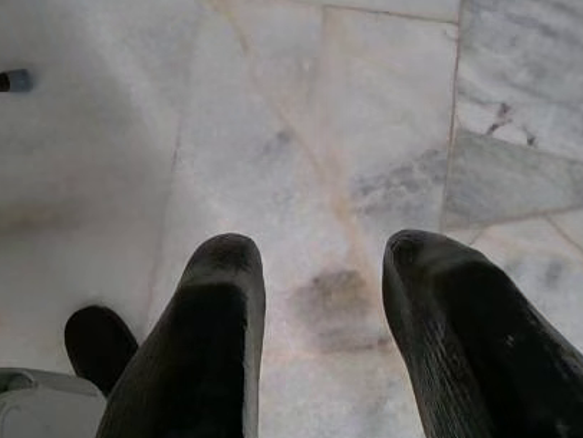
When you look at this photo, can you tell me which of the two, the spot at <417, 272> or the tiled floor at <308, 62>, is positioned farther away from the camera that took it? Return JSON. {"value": "tiled floor at <308, 62>"}
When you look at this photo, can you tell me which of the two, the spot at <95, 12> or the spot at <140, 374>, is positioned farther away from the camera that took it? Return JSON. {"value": "spot at <95, 12>"}
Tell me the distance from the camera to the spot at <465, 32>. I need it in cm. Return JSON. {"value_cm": 73}
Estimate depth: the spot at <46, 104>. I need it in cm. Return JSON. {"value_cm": 67}
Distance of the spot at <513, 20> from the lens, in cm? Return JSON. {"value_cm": 74}
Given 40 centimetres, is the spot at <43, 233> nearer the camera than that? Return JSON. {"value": false}
